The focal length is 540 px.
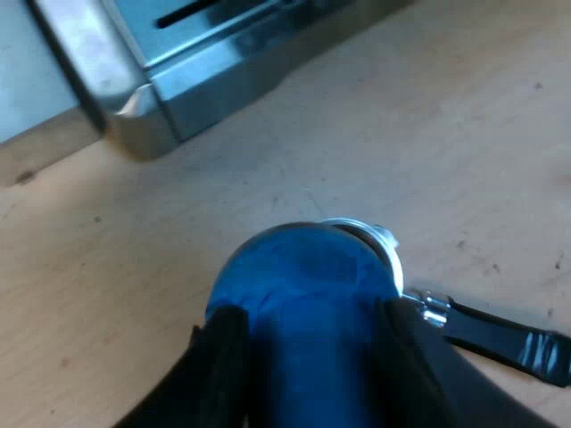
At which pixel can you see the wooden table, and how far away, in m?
(446, 134), 0.308 m

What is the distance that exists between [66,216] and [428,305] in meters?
0.183

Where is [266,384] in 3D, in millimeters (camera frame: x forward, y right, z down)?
(98, -5, 28)

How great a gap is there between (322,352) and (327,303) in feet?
0.053

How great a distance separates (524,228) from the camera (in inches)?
12.09

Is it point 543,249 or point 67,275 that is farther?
point 543,249

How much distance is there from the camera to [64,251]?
0.268 meters

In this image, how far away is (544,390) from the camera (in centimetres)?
27.6

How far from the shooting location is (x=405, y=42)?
1.021 feet

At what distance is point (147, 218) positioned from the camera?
0.906ft

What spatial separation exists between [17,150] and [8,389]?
115 mm

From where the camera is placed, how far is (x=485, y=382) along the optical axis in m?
0.084

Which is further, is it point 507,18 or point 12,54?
point 507,18

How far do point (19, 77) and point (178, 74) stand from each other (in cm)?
6.5

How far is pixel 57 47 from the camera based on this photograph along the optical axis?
23.1 centimetres

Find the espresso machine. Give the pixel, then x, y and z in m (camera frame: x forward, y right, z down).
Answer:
(178, 62), at (0.231, -0.048, -0.070)

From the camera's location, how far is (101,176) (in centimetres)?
27.5

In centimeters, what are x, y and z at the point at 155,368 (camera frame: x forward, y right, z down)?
(26.8, -6.7, 7.0)

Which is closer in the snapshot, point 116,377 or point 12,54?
point 12,54

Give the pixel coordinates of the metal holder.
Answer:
(364,232)

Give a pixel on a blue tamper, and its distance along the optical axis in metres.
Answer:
[299, 276], 0.122 metres
